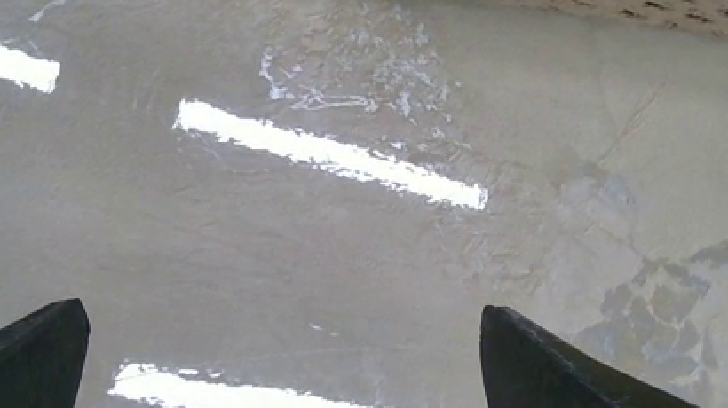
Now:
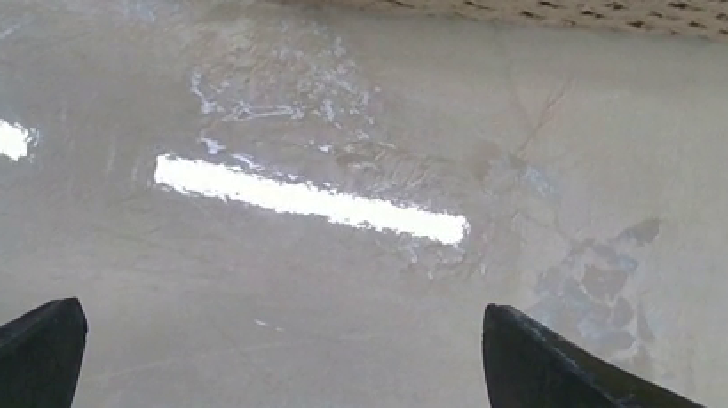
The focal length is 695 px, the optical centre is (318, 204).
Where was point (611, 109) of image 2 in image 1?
[701, 120]
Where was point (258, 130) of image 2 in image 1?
[328, 121]
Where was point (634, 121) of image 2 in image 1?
[724, 134]
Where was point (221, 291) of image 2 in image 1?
[276, 291]
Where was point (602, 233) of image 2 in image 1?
[677, 252]
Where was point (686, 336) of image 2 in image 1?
out of view
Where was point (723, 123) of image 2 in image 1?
out of view
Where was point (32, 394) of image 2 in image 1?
on the gripper
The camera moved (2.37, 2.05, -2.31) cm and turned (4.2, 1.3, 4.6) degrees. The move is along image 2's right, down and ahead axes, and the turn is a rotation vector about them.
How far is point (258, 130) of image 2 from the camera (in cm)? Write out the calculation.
Match in image 1: (328, 121)
Lens distortion: small
Corrected for the turn = (328, 121) rotated by (-4.2, -1.3, -4.6) degrees = (308, 172)
Disparity in x = 308 − 258 = 50 px
Pixels from centre = 308 − 318 = -10 px
Depth = (focal length × move right − pixels from centre × move ahead) ÷ disparity = (695 × 2.37 − (-10) × (-2.31)) ÷ 50 = (1647.15 − 23.1) ÷ 50 = 1624.05 ÷ 50 = 32.5 cm
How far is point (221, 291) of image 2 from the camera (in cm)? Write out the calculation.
Match in image 1: (276, 291)
Lens distortion: small
Corrected for the turn = (276, 291) rotated by (-4.2, -1.3, -4.6) degrees = (269, 347)
Disparity in y = 347 − 291 = 56 px
Pixels from centre = 347 − 204 = 143 px
Depth = (focal length × move down − pixels from centre × move ahead) ÷ disparity = (695 × 2.05 − 143 × (-2.31)) ÷ 56 = (1424.75 − (-330.33)) ÷ 56 = 1755.08 ÷ 56 = 31.3 cm
